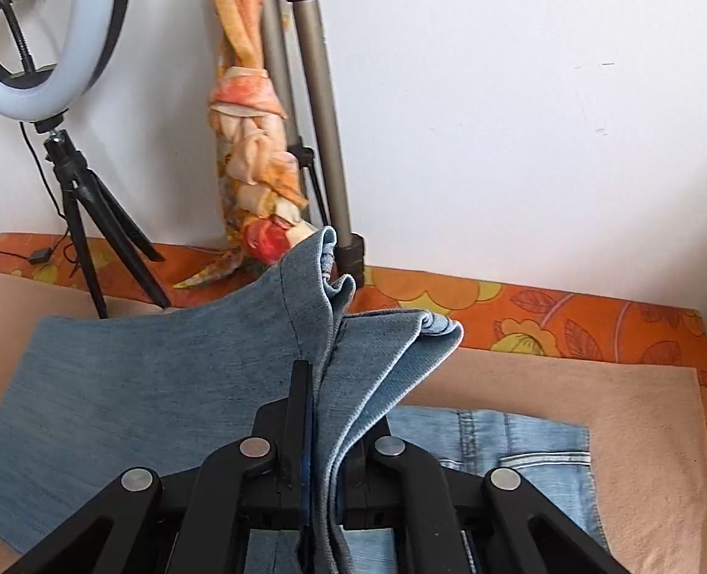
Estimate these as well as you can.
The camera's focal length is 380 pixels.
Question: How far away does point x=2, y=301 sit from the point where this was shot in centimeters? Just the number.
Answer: 36.7

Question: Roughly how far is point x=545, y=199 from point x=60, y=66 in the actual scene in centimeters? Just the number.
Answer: 39.7

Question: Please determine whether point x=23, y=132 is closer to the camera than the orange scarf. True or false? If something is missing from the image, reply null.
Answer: False

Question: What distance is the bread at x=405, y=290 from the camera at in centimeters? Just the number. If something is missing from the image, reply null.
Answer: null

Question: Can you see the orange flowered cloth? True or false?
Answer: True

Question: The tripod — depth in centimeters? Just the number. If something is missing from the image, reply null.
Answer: 24.9

